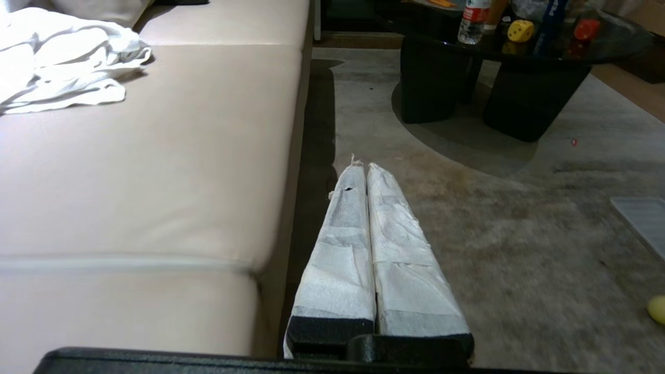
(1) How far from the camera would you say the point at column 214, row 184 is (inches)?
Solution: About 19.0 inches from the camera.
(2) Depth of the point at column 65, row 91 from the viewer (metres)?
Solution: The depth is 0.642 metres.
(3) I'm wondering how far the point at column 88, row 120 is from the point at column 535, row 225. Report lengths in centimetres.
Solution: About 117.4 centimetres apart.
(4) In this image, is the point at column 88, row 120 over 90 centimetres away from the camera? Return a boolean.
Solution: false
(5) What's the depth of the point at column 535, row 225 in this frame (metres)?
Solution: Roughly 1.033 metres from the viewpoint.
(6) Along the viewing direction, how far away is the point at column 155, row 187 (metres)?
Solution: Somewhere near 0.472 metres.
